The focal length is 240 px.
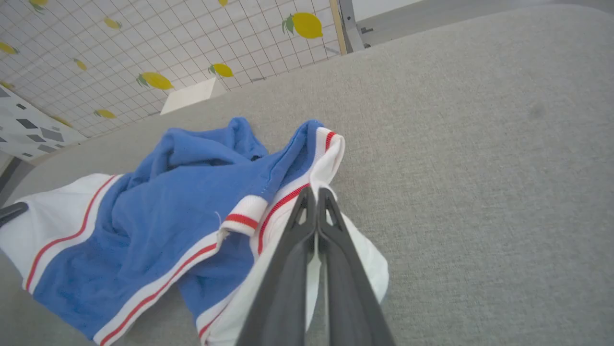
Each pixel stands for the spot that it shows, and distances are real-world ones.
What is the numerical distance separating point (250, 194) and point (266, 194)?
0.033 ft

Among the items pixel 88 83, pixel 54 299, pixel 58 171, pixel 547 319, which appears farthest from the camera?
pixel 88 83

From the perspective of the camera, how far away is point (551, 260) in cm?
14.0

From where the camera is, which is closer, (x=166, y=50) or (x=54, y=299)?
(x=54, y=299)

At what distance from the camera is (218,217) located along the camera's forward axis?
0.562ft

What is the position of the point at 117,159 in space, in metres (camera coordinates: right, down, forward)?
(-0.297, -0.018, 0.361)

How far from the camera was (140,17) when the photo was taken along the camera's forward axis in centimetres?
69.6

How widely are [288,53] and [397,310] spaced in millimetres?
837

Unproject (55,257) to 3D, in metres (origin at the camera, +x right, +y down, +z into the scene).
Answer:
(-0.234, 0.080, 0.207)

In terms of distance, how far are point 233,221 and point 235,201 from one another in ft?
0.11

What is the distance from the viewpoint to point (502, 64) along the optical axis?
23.5cm

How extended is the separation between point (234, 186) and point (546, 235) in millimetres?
213

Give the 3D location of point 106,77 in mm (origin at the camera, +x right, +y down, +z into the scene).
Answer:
(-756, -351, 858)

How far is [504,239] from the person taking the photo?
0.15m

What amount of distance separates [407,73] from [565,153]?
0.522 ft

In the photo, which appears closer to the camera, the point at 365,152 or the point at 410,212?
the point at 410,212

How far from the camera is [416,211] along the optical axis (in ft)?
0.59

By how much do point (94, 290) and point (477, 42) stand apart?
459 mm

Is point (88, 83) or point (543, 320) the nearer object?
point (543, 320)

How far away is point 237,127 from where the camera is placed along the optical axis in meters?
0.27

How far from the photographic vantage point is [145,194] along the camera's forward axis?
0.20 metres

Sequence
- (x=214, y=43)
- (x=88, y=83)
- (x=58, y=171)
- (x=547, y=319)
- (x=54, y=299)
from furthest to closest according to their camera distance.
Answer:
1. (x=88, y=83)
2. (x=214, y=43)
3. (x=58, y=171)
4. (x=54, y=299)
5. (x=547, y=319)

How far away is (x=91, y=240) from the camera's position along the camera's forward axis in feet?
0.74
